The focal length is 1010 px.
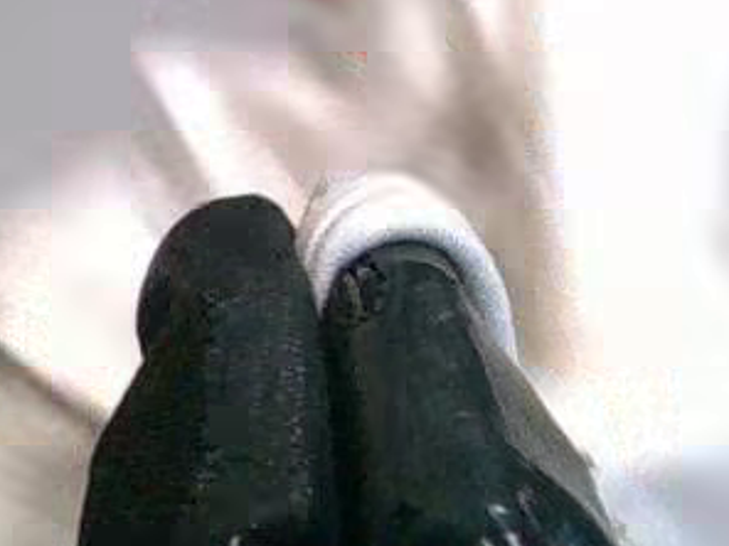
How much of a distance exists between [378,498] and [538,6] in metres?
0.184

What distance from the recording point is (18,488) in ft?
0.663

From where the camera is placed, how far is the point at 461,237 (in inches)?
3.43

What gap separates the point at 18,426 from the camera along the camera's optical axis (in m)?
0.215

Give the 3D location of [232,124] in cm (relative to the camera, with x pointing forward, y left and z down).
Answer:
(28.1, 3.8, -4.3)

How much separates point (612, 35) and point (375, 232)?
151mm

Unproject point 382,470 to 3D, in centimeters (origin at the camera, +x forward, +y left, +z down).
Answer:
(6.6, -0.1, 1.2)

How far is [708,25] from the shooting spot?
21.8 cm

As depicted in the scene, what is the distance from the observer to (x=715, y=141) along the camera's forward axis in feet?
0.645

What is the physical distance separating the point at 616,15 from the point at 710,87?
0.096 ft

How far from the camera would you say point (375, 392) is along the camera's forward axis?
2.78 inches

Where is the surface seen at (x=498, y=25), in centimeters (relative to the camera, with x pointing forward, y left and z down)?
(23.6, -3.1, -5.8)

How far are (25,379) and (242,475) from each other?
18.2 centimetres

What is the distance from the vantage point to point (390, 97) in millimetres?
264

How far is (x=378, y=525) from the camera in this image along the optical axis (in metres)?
0.065

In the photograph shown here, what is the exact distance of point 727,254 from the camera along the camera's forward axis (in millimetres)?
177
